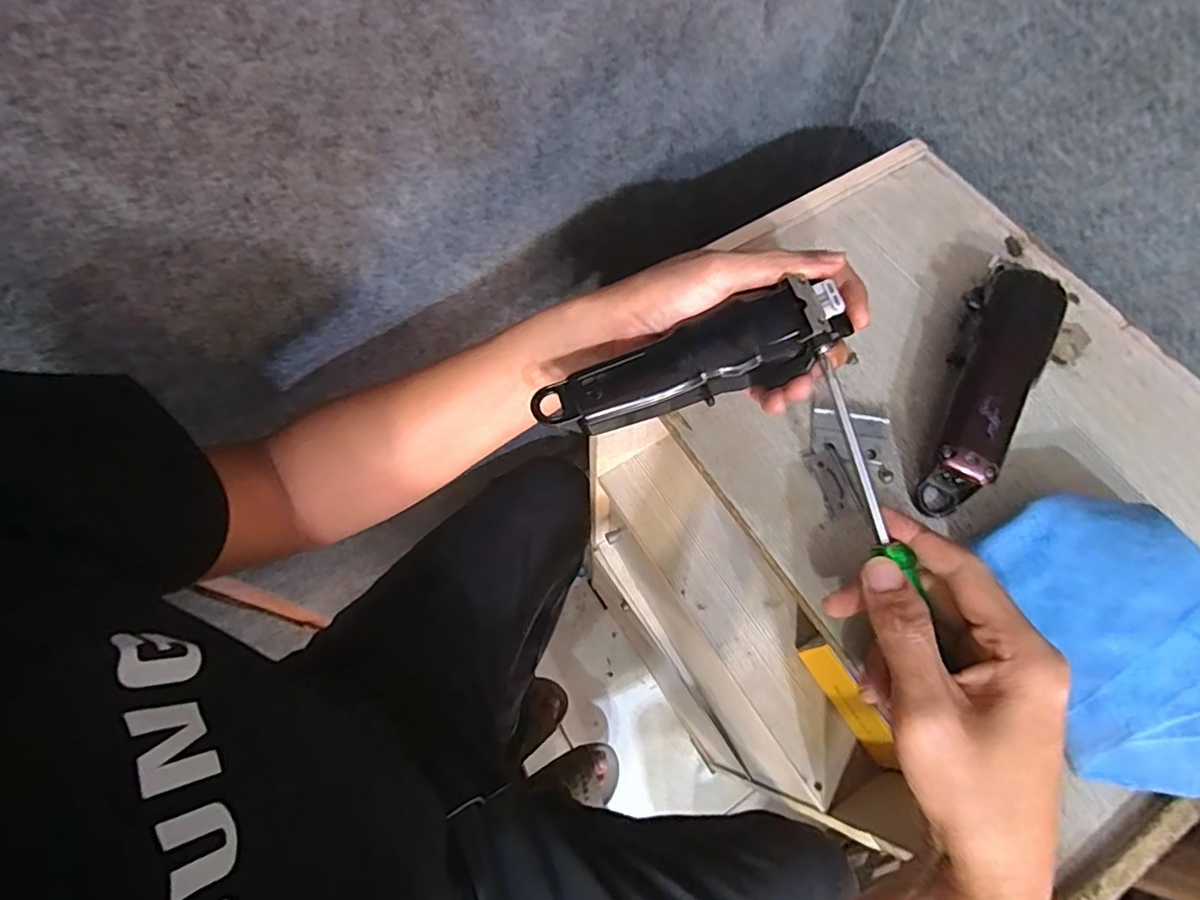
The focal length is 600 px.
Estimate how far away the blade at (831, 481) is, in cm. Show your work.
Edges: (827, 443), (852, 512)
Physical size ≈ 4.4 cm
Apparent size = √((852 − 827)² + (512 − 443)²) = 73 px
Depth = focal length × physical size ÷ apparent size = 600 × 4.4 ÷ 73 = 36.2 cm
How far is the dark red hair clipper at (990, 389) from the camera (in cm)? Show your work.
Edges: (1026, 266), (942, 517)
Physical size ≈ 15.9 cm
Apparent size = √((1026 − 942)² + (517 − 266)²) = 265 px
Depth = focal length × physical size ÷ apparent size = 600 × 15.9 ÷ 265 = 36.0 cm
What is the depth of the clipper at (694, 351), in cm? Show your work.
Edges: (534, 417), (845, 312)
Physical size ≈ 18.3 cm
Apparent size = √((845 − 534)² + (417 − 312)²) = 328 px
Depth = focal length × physical size ÷ apparent size = 600 × 18.3 ÷ 328 = 33.5 cm
